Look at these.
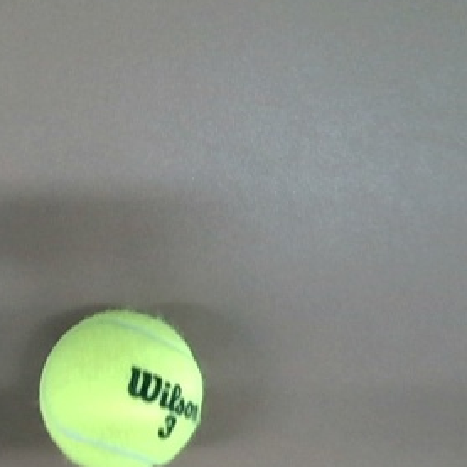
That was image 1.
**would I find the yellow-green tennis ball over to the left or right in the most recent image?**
left

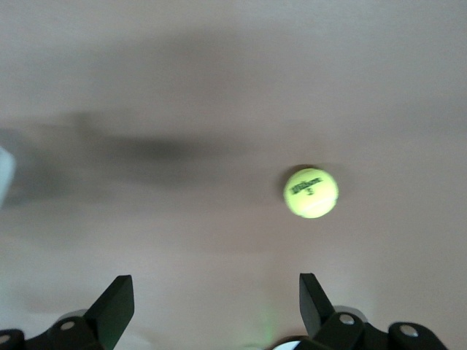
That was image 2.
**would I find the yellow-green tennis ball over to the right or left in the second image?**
right

